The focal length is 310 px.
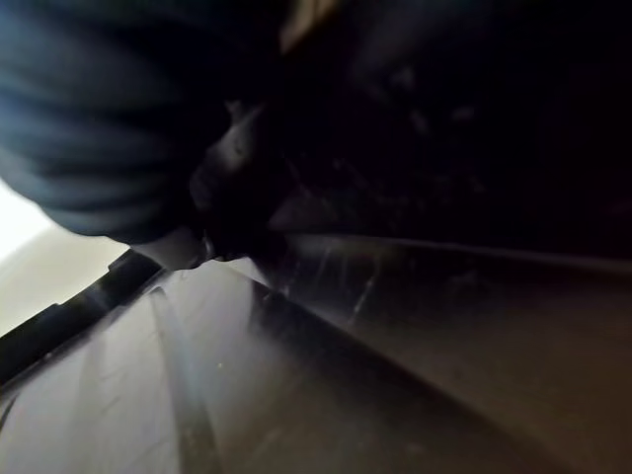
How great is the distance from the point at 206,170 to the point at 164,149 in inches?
2.10

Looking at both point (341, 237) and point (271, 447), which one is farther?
point (341, 237)

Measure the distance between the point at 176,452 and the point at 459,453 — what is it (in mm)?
54

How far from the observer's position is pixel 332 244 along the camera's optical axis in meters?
0.089

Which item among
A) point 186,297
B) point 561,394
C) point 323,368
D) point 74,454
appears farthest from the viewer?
point 186,297

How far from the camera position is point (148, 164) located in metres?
0.064

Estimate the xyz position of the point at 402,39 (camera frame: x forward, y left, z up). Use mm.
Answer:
(62, -20, 42)

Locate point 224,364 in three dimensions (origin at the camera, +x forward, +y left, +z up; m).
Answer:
(0.079, 0.019, -0.029)

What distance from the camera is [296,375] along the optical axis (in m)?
0.064

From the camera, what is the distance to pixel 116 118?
0.175 ft

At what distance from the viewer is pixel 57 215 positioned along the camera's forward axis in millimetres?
70

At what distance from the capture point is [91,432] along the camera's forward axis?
0.088m

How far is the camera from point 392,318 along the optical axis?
2.43 inches

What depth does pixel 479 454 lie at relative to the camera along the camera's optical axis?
0.039 m

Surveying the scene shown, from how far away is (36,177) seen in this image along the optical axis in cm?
6.0

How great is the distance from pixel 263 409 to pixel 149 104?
0.060 metres

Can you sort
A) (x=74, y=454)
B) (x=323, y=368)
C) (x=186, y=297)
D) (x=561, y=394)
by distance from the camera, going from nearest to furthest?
(x=561, y=394) → (x=323, y=368) → (x=74, y=454) → (x=186, y=297)

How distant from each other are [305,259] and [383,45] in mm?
56

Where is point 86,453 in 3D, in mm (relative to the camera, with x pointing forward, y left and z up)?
(80, 55, -52)

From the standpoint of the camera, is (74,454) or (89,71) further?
(74,454)

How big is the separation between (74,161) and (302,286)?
5.8 centimetres

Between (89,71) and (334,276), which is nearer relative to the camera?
(89,71)

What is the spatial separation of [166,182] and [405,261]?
2.25 inches
